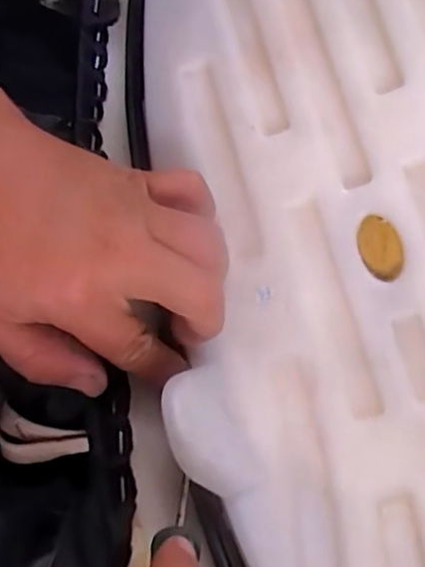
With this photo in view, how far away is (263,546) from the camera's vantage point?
0.259 m

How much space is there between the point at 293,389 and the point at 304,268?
58 millimetres

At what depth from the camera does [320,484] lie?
0.281 metres

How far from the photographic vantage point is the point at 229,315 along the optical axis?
301 mm

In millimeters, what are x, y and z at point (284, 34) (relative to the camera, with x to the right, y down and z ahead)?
(39, -134, 301)

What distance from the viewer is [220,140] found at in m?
0.309

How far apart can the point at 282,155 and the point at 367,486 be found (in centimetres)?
16.0

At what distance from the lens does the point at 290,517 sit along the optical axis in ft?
0.888

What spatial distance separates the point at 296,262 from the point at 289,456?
0.296 ft

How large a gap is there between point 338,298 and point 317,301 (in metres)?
0.011

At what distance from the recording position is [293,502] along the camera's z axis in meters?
0.276

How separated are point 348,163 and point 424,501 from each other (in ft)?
0.514

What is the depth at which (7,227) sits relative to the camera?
0.241 metres

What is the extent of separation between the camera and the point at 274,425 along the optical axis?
11.53 inches

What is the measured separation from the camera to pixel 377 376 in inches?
11.16

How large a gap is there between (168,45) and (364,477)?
24.0cm

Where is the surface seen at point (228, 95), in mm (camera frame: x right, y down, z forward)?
(10, -100, 304)

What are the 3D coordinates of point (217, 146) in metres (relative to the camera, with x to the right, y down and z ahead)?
(0.004, -0.074, 0.310)
